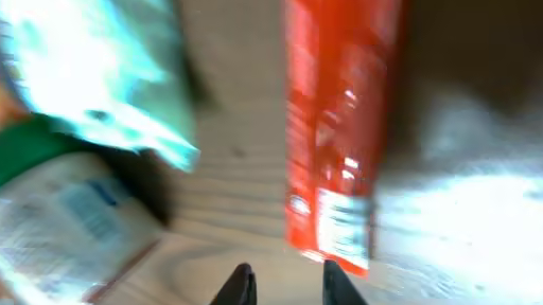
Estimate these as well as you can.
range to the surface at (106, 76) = 11 cm
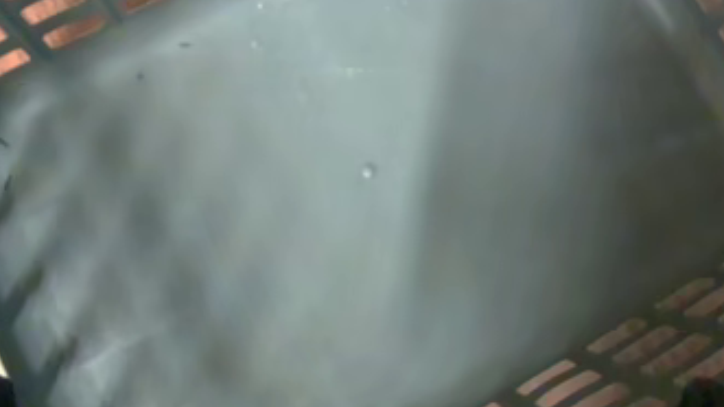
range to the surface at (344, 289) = 30 cm
